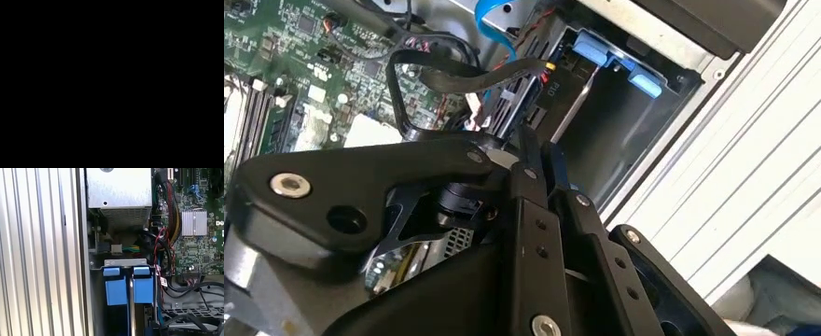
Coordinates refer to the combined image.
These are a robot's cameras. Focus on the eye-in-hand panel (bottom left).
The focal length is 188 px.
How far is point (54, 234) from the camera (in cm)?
34.1
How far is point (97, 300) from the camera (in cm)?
22.4
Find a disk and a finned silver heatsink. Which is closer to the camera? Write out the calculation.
Disk: pixel (139, 322), depth: about 20.9 cm
Finned silver heatsink: pixel (194, 223), depth: about 32.5 cm
Comparison: 20.9 < 32.5
Closer to the camera: disk
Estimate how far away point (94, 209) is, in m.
0.19
